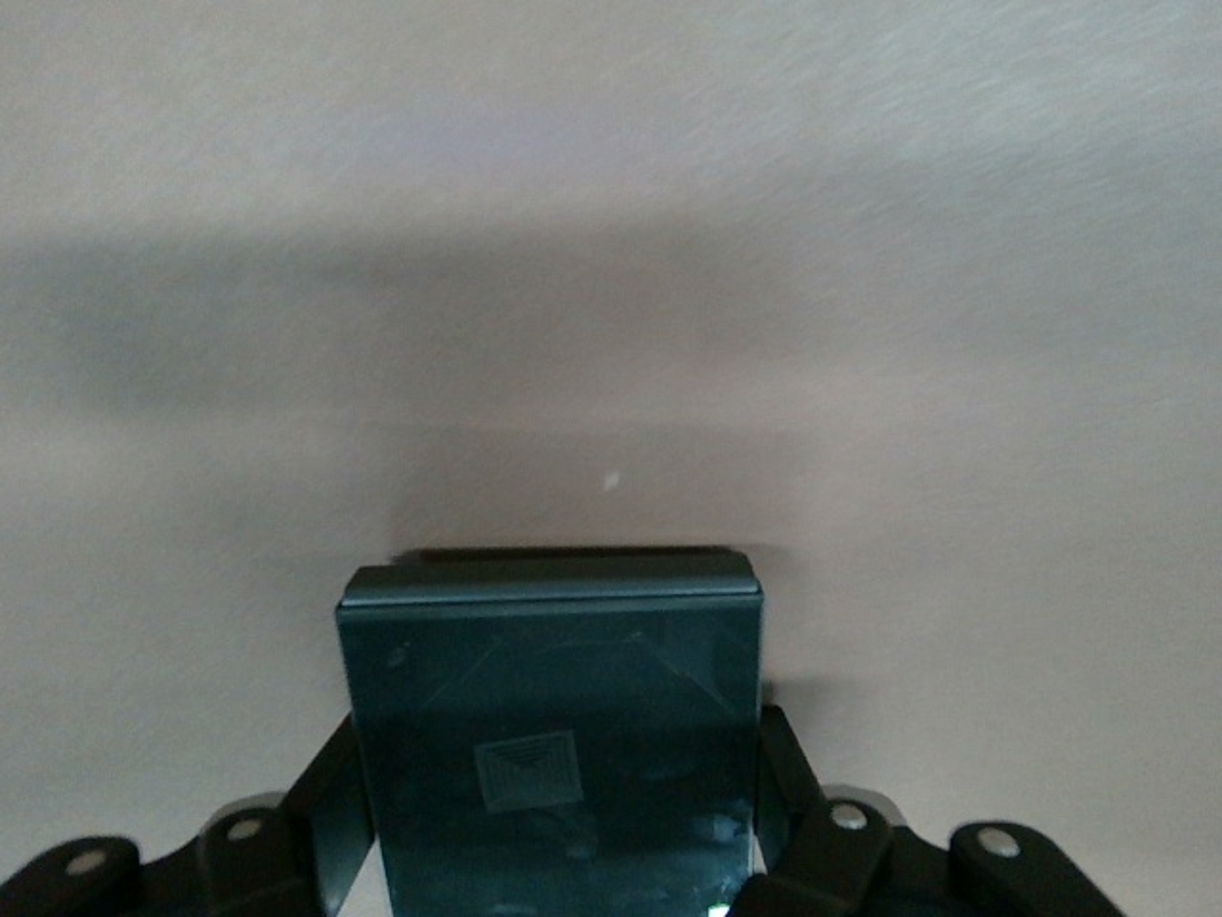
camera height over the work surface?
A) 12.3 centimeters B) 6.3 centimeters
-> A
